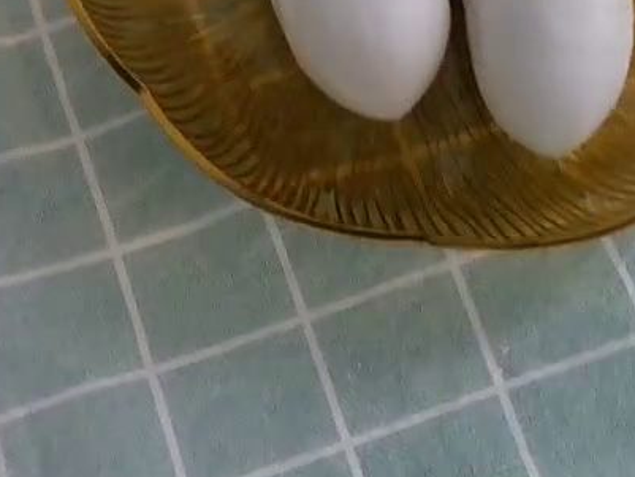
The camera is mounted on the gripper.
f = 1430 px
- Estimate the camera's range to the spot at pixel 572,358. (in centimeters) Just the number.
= 40.9
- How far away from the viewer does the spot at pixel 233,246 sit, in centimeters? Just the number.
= 42.8
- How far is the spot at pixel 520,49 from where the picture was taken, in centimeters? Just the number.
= 39.9
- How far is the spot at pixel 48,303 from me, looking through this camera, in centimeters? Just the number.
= 42.5
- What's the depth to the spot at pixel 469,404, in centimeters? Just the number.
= 40.6
